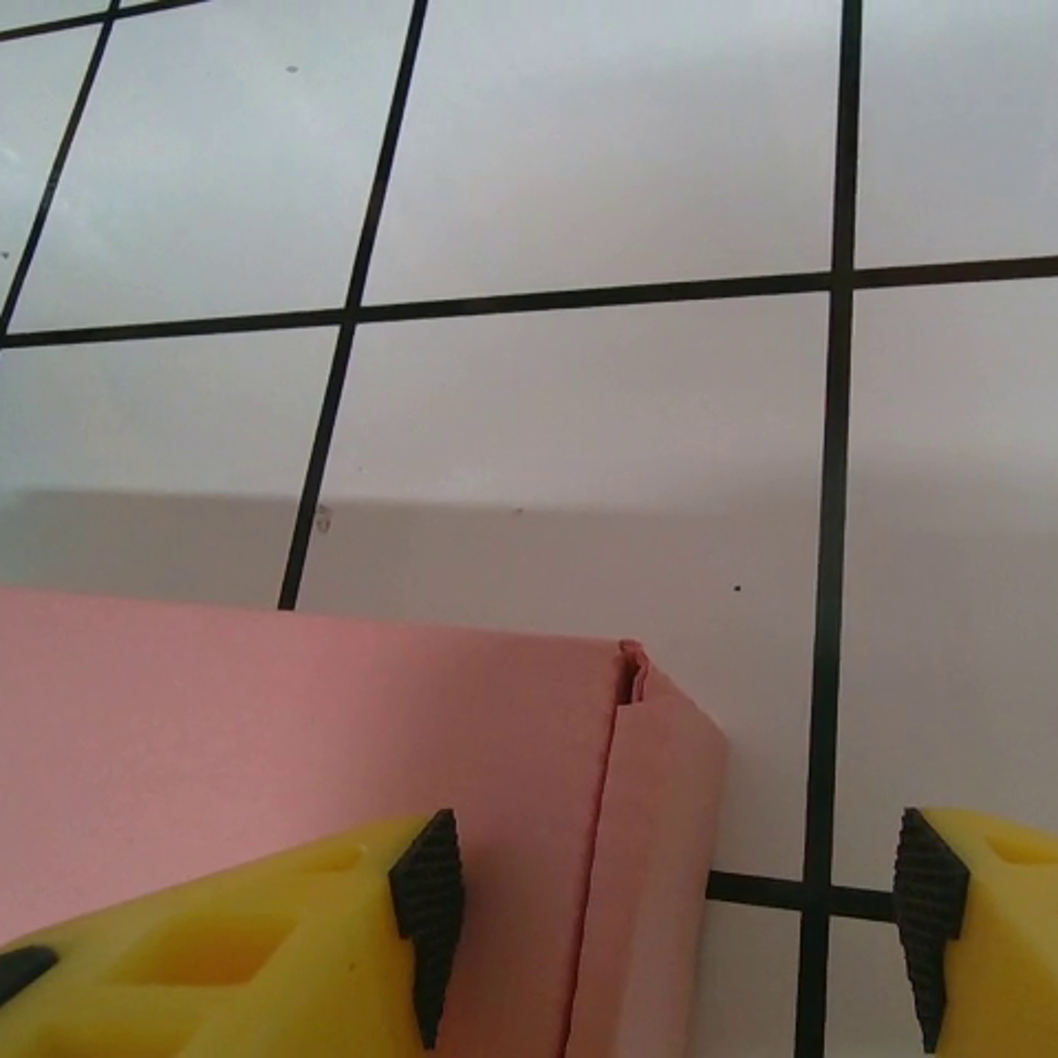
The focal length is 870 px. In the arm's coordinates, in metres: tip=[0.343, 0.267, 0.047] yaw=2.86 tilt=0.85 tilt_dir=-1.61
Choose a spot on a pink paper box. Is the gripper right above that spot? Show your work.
Pink paper box: pixel (146, 748)
Going straight down, the gripper lands at: (683, 859)
Error right in the image ≈ -0.067 m
Error up in the image ≈ 0.014 m
Image right, in the arm's axes = (cos(yaw), sin(yaw)) = (cos(2.86), sin(2.86)) = (-0.961, 0.278)
Image up, in the arm's axes = (-sin(yaw), cos(yaw)) = (-0.278, -0.961)
Move = error right × image right + error up × image up = -0.067 × (-0.961, 0.278) + 0.014 × (-0.278, -0.961) = (0.060, -0.032) m
New position = tip + move = (0.343, 0.267) + (0.060, -0.032) = (0.403, 0.235) m
Distance to move = √(0.060² + (-0.032)²) = 0.068 m
Lined up (within 0.02 m)? 0.068 ≥ 0.02, so no
